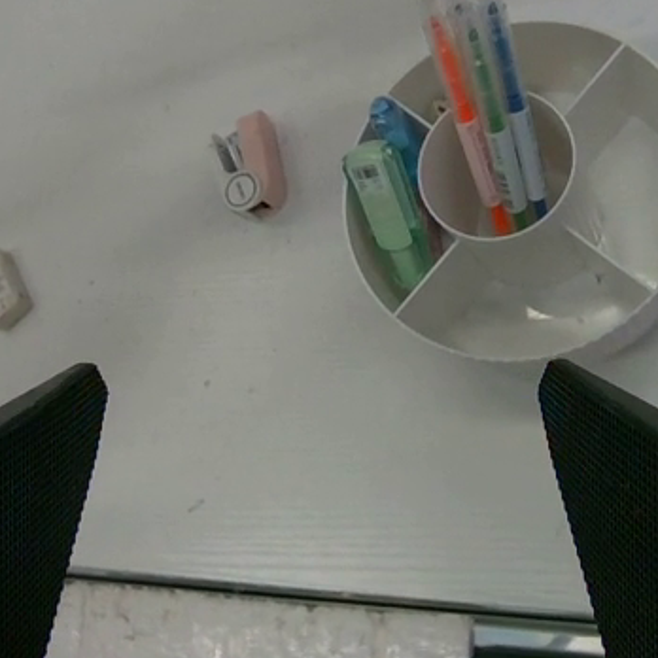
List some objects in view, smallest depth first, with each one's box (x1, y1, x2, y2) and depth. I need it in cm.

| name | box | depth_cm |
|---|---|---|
| green marker pen | [458, 0, 533, 231] | 29.8 |
| light green highlighter | [342, 140, 433, 291] | 32.2 |
| blue highlighter | [369, 96, 424, 189] | 32.5 |
| pink stapler | [212, 112, 287, 217] | 44.6 |

